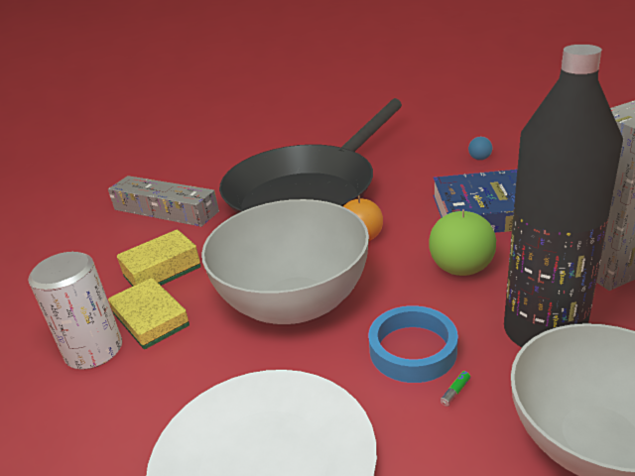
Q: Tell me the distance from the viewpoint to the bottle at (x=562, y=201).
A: 537 millimeters, roughly.
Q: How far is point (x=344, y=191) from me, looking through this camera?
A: The depth is 973 millimeters.
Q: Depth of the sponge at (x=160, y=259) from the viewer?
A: Approximately 801 millimeters.
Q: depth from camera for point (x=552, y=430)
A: 550 millimeters.
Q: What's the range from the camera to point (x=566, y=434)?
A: About 547 millimeters.
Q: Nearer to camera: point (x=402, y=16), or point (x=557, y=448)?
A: Point (x=557, y=448) is closer.
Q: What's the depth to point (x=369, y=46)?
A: Its depth is about 1658 millimeters.
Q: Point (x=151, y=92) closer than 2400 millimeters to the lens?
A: yes
